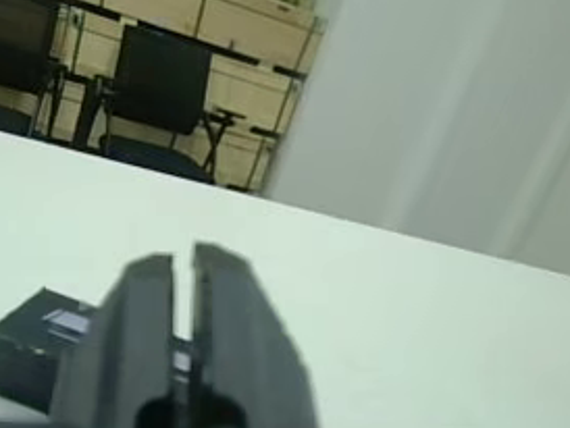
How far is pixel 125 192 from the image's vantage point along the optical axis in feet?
1.822

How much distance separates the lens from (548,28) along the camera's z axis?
2.889 meters

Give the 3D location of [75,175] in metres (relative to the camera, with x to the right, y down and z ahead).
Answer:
(-0.189, -0.037, 0.551)

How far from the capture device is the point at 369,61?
2819mm

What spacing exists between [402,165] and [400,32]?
554 mm

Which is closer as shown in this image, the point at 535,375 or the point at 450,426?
the point at 450,426

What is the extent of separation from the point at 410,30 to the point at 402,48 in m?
0.075

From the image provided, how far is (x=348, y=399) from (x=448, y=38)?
2.722 meters

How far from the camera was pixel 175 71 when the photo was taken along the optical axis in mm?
2403

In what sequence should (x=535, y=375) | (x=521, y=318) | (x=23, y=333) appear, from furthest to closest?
(x=521, y=318) > (x=535, y=375) > (x=23, y=333)

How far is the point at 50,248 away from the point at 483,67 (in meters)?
2.776

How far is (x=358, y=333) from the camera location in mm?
415

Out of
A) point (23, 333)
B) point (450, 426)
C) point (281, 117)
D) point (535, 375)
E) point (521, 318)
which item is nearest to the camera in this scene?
point (23, 333)

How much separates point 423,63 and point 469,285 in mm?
2355

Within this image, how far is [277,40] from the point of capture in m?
2.819

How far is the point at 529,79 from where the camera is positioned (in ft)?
9.659

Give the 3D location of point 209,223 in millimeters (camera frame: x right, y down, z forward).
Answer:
(-67, 8, 549)

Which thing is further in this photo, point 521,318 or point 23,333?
point 521,318

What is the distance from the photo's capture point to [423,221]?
3.067 m

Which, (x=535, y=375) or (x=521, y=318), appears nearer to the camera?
(x=535, y=375)

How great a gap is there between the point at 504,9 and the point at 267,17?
957 mm

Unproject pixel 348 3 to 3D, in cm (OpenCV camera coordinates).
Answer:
(23.9, -83.5, 272.8)

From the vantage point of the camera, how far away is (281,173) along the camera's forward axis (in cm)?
289.0
